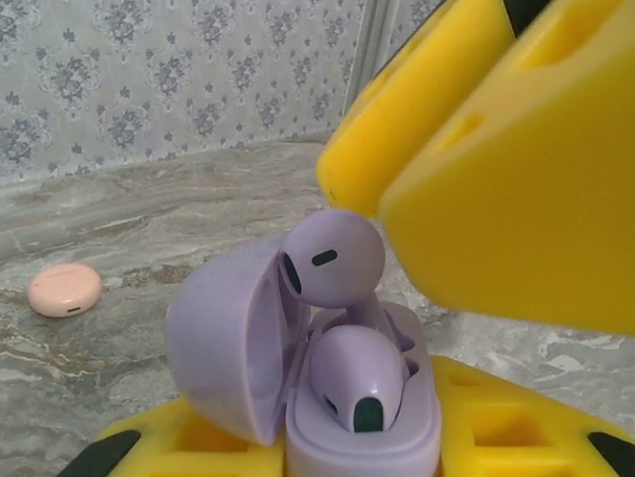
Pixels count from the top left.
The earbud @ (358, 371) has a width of 12 mm.
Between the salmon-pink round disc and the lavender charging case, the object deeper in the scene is the salmon-pink round disc.
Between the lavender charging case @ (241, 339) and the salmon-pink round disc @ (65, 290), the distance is 358 mm.
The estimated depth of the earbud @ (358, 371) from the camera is 57 mm.
